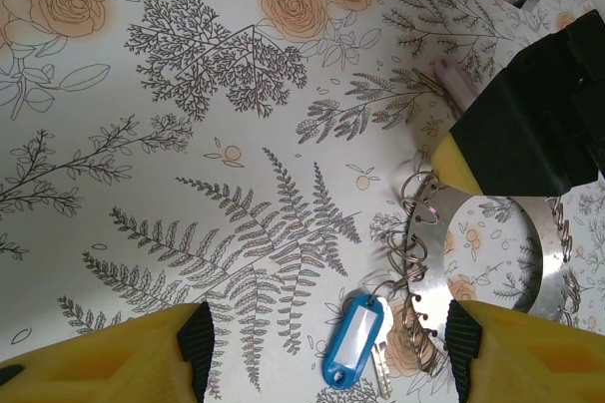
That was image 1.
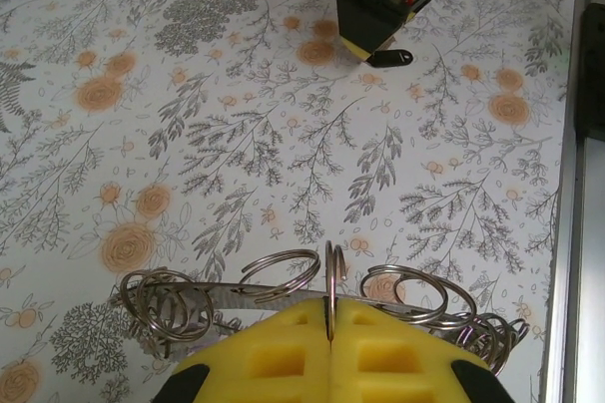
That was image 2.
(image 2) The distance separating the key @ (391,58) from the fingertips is 0.354 m.
